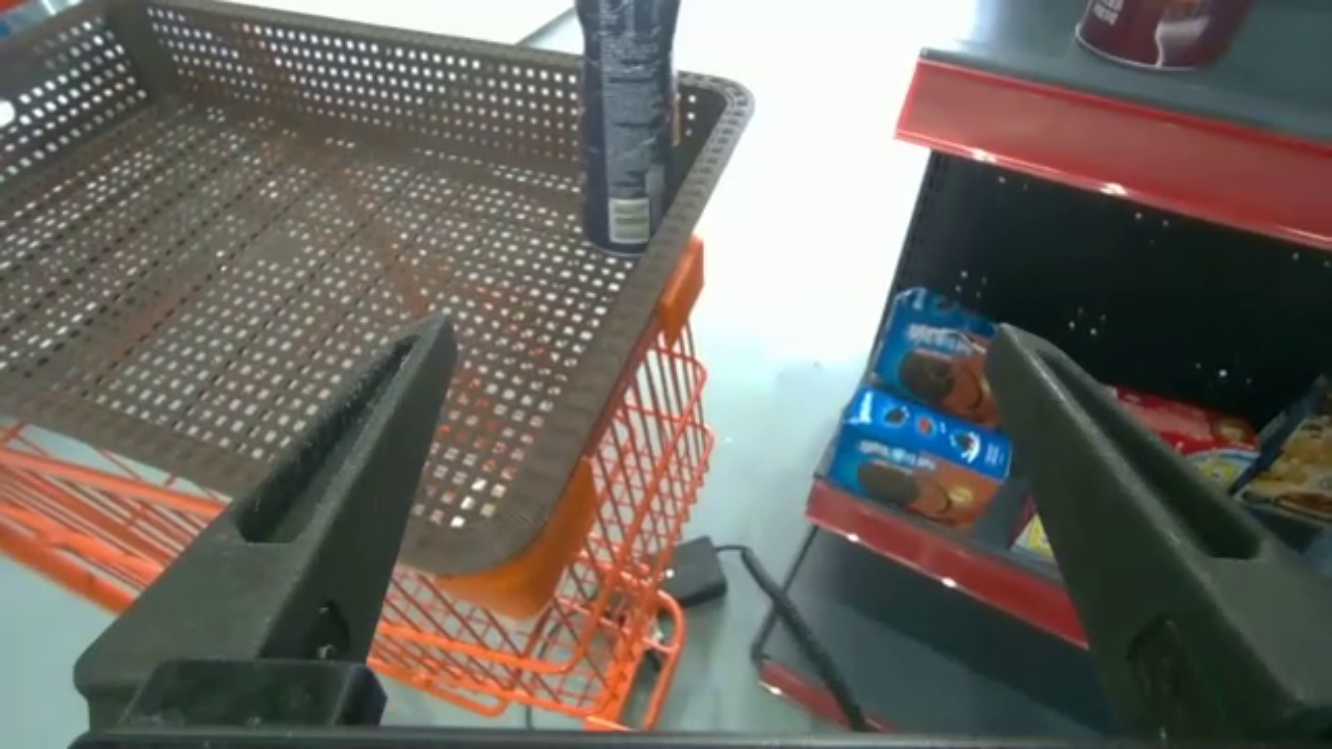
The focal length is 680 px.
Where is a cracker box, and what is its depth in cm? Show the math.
Pixel: (918, 458)
Edge pixels: (841, 432), (996, 488)
Span in the image = √((996 - 841)² + (488 - 432)²) = 165 px
True span ≈ 12.9 cm
Distance from the camera = focal length × true span / span in the image = 680 × 12.9 / 165 = 53.2 cm
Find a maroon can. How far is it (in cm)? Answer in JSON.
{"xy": [1168, 34], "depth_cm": 31.2}
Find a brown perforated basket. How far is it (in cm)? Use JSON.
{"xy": [288, 177], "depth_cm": 50.1}
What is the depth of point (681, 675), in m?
1.01
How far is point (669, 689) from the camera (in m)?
1.00
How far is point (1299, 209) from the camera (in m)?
0.29
